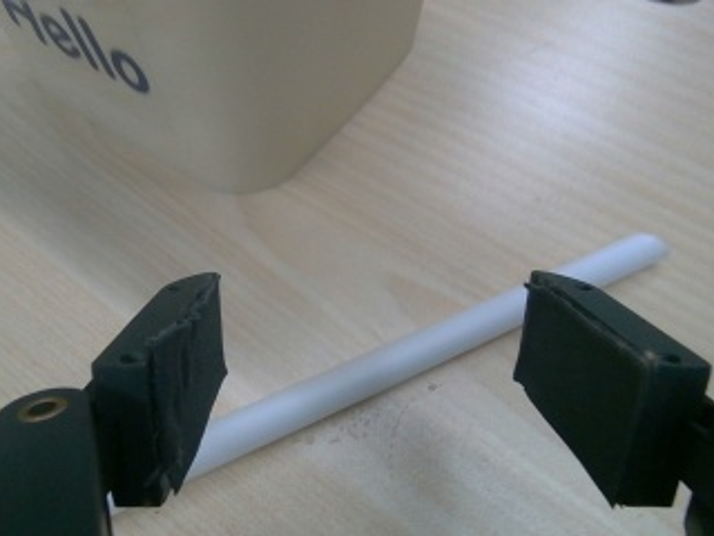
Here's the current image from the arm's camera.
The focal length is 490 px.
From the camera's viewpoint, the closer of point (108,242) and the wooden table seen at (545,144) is point (108,242).
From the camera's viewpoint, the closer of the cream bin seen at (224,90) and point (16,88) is the cream bin seen at (224,90).
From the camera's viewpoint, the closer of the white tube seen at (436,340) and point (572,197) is the white tube seen at (436,340).
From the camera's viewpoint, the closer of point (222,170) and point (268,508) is point (268,508).
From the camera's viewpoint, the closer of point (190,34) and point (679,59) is point (190,34).
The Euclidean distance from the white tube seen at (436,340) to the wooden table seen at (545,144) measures 107 mm.
